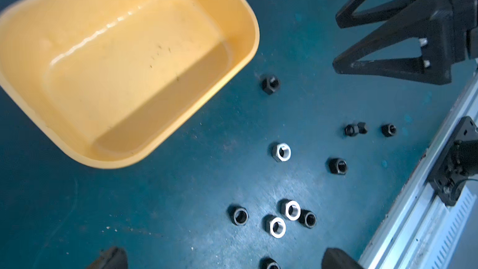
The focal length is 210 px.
Is the silver nut located at <281, 152> right of the claw?
Answer:
Yes.
Is the black nut located at <270, 84> out of reach for the gripper fingertips if they can only go 5 inches in a straight line?
Answer:
Yes.
For moving the black nut located at <270, 84> to the silver nut located at <281, 152>, state the direction in the image: up or down.
Answer:
Down.
